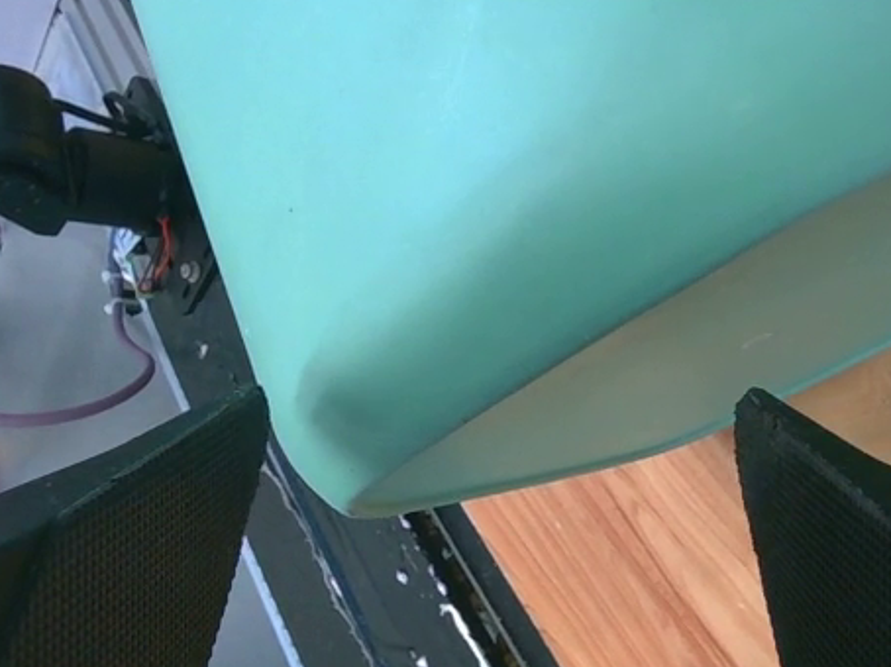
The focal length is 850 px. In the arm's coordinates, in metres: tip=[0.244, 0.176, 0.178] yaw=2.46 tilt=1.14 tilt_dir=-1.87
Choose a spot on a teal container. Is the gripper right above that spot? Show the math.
Teal container: pixel (652, 104)
Going straight down, the gripper lands at: (498, 405)
Error right in the image ≈ 0.044 m
Error up in the image ≈ 0.040 m
Image right, in the arm's axes = (cos(yaw), sin(yaw)) = (cos(2.46), sin(2.46)) = (-0.777, 0.630)
Image up, in the arm's axes = (-sin(yaw), cos(yaw)) = (-0.630, -0.777)
Move = error right · image right + error up · image up = 0.044 · (-0.777, 0.630) + 0.040 · (-0.630, -0.777) = (-0.059, -0.003) m
New position = tip + move = (0.244, 0.176) + (-0.059, -0.003) = (0.185, 0.173) m
Length of the move = √((-0.059)² + (-0.003)²) = 0.059 m
Lined up (within 0.02 m)? 0.059 ≥ 0.02, so no
